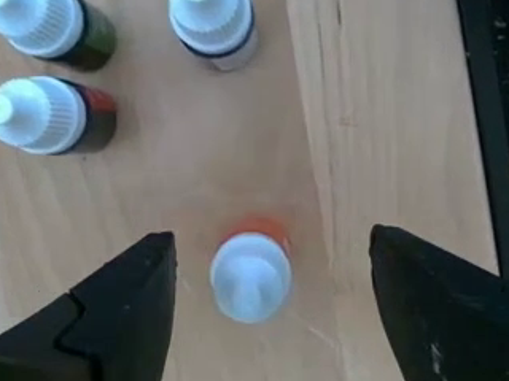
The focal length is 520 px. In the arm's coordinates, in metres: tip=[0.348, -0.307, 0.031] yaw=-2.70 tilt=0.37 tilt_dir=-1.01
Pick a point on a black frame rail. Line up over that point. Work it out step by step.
Black frame rail: pixel (505, 99)
Where the gripper would land: (270, 242)
Offset right in the image ~ 0.065 m
Offset up in the image ~ 0.034 m
Image right, in the arm's axes = (cos(yaw), sin(yaw)) = (cos(-2.70), sin(-2.70)) = (-0.904, -0.427)
Image up, in the arm's axes = (-sin(yaw), cos(yaw)) = (0.427, -0.904)
Move = offset right * image right + offset up * image up = 0.065 * (-0.904, -0.427) + 0.034 * (0.427, -0.904) = (-0.044, -0.058) m
New position = tip + move = (0.348, -0.307) + (-0.044, -0.058) = (0.304, -0.365) m
Length of the move = sqrt((-0.044)**2 + (-0.058)**2) = 0.073 m
Lined up already (within 0.02 m)? 0.073 >= 0.02, so no
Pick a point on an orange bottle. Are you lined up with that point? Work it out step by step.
Orange bottle: pixel (250, 280)
Where the gripper would land: (270, 242)
Offset right in the image ~ -0.004 m
Offset up in the image ~ -0.007 m
Image right, in the arm's axes = (cos(yaw), sin(yaw)) = (cos(-2.70), sin(-2.70)) = (-0.904, -0.427)
Image up, in the arm's axes = (-sin(yaw), cos(yaw)) = (0.427, -0.904)
Move = offset right * image right + offset up * image up = -0.004 * (-0.904, -0.427) + (-0.007) * (0.427, -0.904) = (0.001, 0.008) m
New position = tip + move = (0.348, -0.307) + (0.001, 0.008) = (0.349, -0.299) m
Length of the move = sqrt(0.001**2 + 0.008**2) = 0.008 m
Lined up (within 0.02 m)? 0.008 < 0.02, so yes
